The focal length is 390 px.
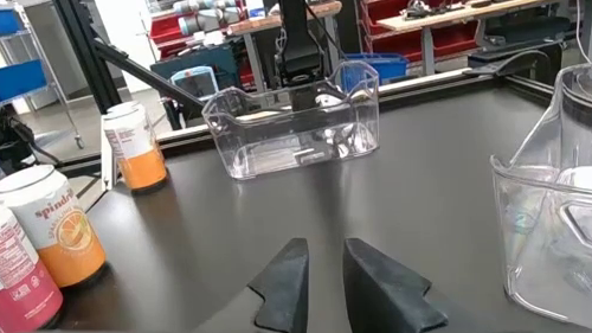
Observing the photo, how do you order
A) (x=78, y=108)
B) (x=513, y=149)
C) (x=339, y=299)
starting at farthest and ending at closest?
(x=78, y=108) > (x=513, y=149) > (x=339, y=299)

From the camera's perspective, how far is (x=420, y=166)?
1.676ft

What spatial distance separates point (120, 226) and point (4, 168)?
45.7 centimetres

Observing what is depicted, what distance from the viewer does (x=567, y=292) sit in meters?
0.278

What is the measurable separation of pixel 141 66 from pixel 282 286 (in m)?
0.713

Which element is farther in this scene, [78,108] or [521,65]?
[78,108]

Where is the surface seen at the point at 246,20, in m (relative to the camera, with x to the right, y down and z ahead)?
(-0.344, -1.011, 2.707)

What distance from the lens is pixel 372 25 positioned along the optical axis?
3552 mm

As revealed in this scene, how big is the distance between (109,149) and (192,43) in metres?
2.482

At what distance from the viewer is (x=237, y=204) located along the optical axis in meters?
0.517

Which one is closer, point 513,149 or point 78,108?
point 513,149

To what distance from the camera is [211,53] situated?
2799mm

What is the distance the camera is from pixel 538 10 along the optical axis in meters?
3.319

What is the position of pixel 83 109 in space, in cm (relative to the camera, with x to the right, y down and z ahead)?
(-308.4, -82.2, 551.3)

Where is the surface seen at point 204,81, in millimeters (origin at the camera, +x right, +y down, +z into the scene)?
(-650, -600, 2726)

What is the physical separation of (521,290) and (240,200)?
1.139ft

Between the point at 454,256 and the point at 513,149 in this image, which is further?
the point at 513,149

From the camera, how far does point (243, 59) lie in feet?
10.042

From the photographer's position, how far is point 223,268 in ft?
1.270

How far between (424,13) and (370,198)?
9.416ft

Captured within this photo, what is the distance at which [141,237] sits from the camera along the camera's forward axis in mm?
485

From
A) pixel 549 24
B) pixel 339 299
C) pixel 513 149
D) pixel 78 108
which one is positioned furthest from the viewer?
pixel 78 108

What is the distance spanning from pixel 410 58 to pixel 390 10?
47.9 cm
